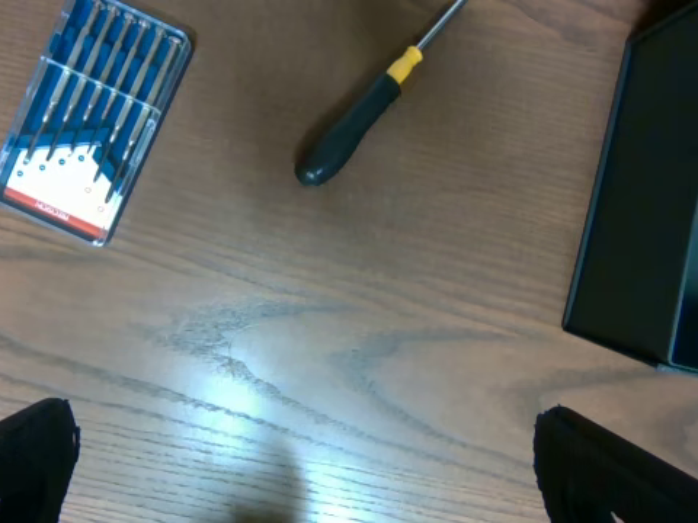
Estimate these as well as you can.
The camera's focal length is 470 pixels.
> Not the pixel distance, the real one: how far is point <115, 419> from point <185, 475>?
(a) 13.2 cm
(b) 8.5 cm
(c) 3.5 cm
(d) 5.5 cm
(d) 5.5 cm
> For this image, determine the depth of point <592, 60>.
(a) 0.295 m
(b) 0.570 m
(a) 0.295 m
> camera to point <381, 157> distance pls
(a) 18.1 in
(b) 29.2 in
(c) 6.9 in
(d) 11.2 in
(d) 11.2 in
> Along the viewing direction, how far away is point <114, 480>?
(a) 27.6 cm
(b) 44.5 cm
(a) 27.6 cm
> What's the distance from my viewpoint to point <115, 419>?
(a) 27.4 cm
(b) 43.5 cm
(a) 27.4 cm
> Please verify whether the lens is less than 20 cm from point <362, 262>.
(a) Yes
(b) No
(b) No
